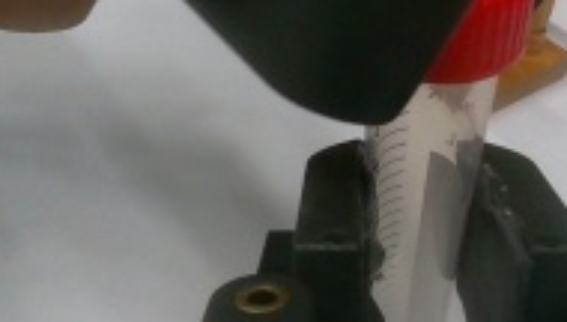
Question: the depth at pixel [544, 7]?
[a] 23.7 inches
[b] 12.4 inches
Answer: b

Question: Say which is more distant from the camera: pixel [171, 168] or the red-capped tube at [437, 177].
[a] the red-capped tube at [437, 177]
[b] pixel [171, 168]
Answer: b

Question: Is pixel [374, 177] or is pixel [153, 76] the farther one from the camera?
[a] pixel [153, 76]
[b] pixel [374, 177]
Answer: a

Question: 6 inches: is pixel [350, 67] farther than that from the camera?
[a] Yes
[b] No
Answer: b

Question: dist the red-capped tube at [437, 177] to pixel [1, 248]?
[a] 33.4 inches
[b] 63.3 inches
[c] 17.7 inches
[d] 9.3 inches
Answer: d

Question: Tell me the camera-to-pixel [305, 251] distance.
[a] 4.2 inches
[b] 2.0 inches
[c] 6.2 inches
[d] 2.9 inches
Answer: d

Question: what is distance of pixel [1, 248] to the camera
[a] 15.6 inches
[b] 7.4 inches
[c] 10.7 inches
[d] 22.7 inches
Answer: c

